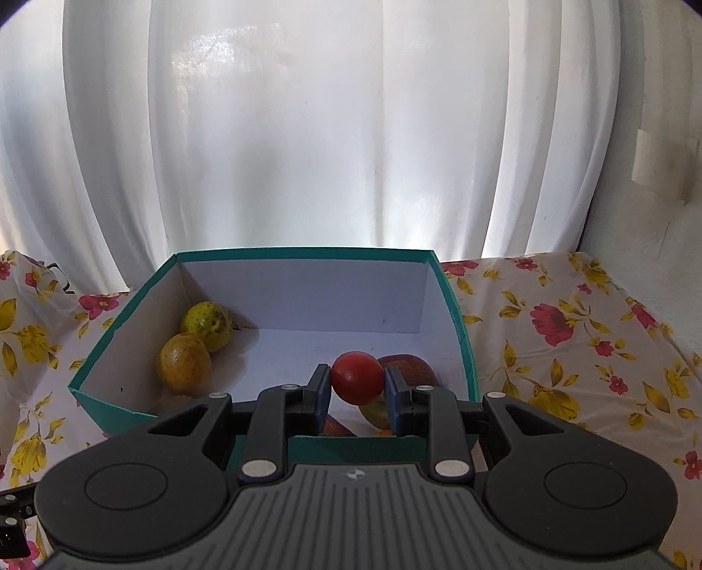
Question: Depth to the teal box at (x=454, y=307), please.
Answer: About 9.8 in from the camera.

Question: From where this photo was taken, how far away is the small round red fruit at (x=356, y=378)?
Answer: About 4.8 in from the camera.

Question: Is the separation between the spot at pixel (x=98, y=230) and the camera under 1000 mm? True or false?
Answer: true

